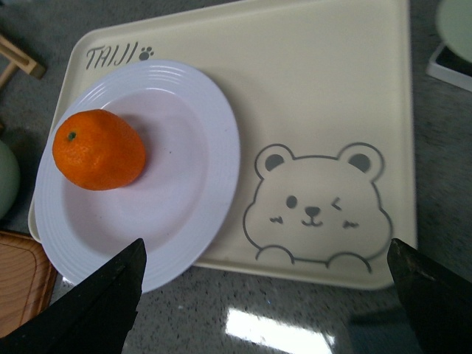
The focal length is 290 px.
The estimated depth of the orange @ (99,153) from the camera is 23.9 cm.
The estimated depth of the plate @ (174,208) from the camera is 26.8 cm.
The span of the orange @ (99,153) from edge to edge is 7.5 cm.
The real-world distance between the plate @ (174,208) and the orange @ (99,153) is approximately 7.9 cm.
